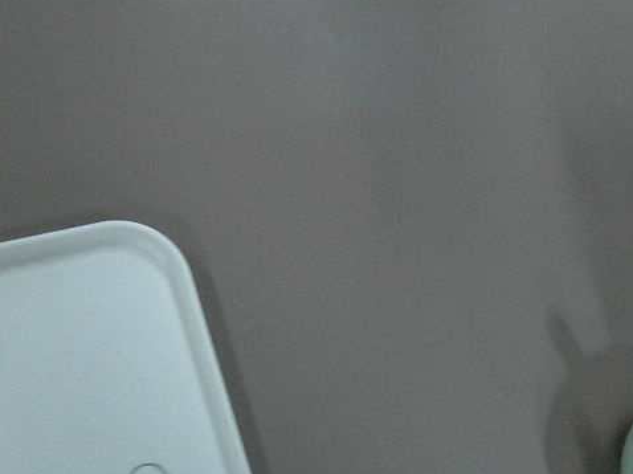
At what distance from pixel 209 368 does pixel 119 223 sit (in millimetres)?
88

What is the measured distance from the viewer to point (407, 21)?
1.319 feet

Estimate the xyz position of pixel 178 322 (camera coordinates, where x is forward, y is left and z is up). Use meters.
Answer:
(0.323, 0.073, -0.045)

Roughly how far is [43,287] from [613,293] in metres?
0.366

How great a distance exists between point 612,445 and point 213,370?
280mm

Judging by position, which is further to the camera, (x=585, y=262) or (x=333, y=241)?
(x=585, y=262)

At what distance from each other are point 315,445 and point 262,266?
10.4 centimetres

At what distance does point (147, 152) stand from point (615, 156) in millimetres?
328

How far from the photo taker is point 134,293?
0.318 metres

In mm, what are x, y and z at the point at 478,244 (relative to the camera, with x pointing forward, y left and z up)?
(396, -105, -5)

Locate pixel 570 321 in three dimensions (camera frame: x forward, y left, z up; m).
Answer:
(0.412, -0.172, -0.057)

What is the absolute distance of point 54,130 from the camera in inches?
12.55

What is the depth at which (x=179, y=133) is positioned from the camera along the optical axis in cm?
34.0

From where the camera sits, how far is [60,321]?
304 mm

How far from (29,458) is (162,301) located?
9.6 cm

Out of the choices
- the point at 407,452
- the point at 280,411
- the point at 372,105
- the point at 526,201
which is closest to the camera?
the point at 280,411

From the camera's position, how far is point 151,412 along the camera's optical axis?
0.311m

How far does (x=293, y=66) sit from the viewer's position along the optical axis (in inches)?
14.55

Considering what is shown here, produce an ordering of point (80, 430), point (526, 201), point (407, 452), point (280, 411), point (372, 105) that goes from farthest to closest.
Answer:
point (526, 201) → point (372, 105) → point (407, 452) → point (280, 411) → point (80, 430)

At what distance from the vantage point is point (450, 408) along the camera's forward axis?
0.371 meters

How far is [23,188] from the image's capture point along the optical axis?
1.015ft

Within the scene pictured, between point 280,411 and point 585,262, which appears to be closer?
point 280,411

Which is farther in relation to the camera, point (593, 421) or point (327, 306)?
point (593, 421)
